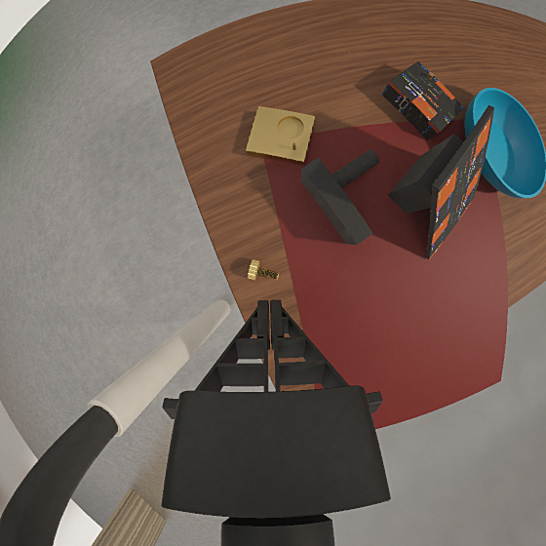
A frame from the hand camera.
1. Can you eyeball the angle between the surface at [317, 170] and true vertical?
90°
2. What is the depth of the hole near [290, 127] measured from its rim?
7 mm
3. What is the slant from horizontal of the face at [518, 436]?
90°
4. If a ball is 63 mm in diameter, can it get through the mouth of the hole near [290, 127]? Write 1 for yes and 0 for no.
0
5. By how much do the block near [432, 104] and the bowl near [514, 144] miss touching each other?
6 mm
